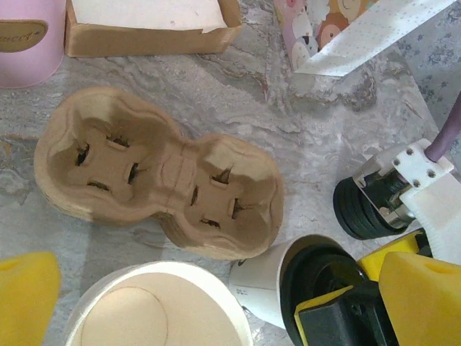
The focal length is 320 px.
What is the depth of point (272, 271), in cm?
26.2
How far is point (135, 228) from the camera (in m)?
0.33
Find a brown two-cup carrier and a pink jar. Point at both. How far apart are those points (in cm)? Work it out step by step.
Brown two-cup carrier: at (161, 173), depth ≈ 27.0 cm
Pink jar: at (5, 25), depth ≈ 23.8 cm
Difference in the image plane ≈ 15.9 cm
Depth difference = 27.0 − 23.8 = 3.2 cm
Distance = √(difference in the image plane² + depth difference²) = √(15.9² + 3.2²) = 16.2 cm
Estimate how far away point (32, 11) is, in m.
0.24
